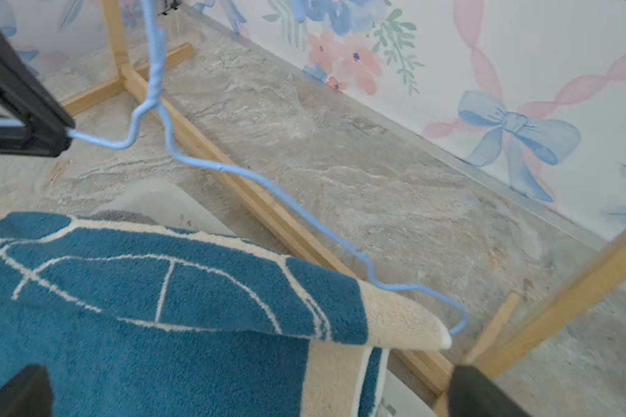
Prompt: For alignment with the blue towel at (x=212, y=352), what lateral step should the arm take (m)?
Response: left by 0.028 m

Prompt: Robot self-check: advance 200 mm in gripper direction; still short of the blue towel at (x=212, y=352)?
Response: no

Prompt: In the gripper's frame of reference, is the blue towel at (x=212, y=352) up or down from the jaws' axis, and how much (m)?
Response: down by 0.132 m

